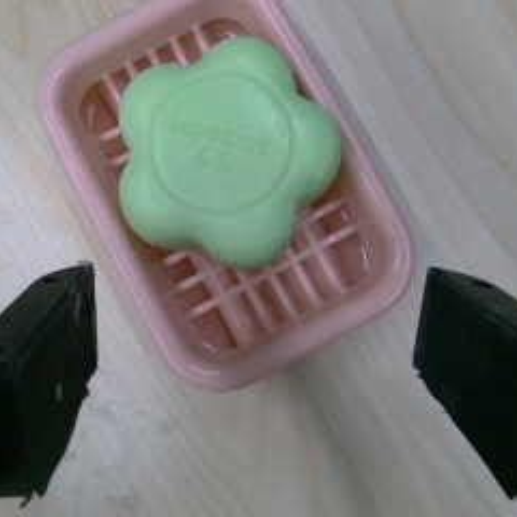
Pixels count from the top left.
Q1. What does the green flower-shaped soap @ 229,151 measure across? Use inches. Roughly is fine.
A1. 2 inches

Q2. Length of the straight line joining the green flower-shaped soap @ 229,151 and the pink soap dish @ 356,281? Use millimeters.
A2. 62 millimeters

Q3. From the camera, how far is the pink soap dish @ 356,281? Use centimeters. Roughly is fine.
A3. 15 centimeters

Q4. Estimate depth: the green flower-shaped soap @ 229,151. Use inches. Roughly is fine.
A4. 5 inches

